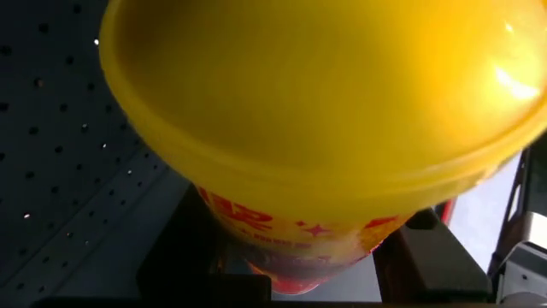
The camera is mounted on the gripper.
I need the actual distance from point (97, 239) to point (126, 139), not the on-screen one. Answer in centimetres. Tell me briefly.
Around 11.0 cm, point to point.
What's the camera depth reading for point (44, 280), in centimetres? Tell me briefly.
It's 24.9 cm away.
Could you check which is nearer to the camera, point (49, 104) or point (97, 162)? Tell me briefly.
Point (49, 104) is closest.
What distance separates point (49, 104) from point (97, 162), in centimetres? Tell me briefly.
~6.7 cm
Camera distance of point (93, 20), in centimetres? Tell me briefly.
Close to 19.4 cm.
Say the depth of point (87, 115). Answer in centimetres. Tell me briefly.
Around 21.9 cm.
